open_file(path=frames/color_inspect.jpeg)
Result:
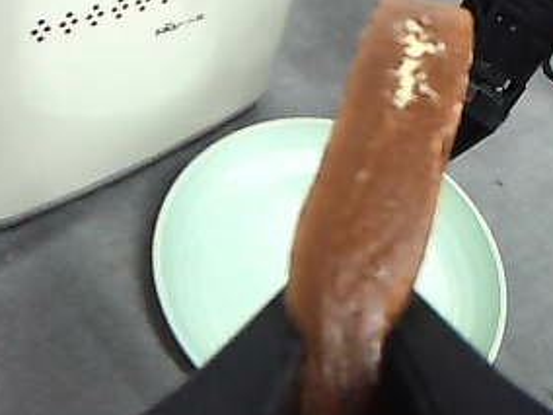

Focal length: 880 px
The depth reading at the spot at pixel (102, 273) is 49.2 centimetres.
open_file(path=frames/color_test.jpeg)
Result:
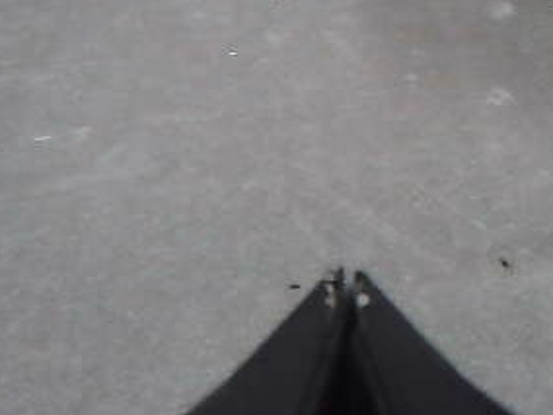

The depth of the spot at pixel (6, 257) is 35.3 centimetres.
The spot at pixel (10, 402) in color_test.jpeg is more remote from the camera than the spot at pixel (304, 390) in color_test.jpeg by 20.0 centimetres.
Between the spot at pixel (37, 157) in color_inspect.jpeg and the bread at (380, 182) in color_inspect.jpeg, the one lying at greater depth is the spot at pixel (37, 157) in color_inspect.jpeg.
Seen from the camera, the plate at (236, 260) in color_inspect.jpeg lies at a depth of 50.7 centimetres.
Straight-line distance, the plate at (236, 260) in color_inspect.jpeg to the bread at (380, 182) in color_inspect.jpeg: 40.0 centimetres.
